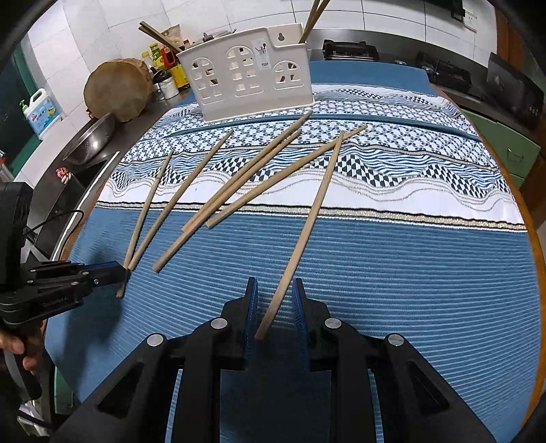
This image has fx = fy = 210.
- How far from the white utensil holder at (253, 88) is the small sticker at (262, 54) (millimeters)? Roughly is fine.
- 59 millimetres
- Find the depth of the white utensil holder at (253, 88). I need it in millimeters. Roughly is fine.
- 262 millimetres
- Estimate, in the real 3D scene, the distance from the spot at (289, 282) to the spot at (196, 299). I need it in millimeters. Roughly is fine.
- 79 millimetres
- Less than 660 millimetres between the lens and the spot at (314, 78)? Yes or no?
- Yes
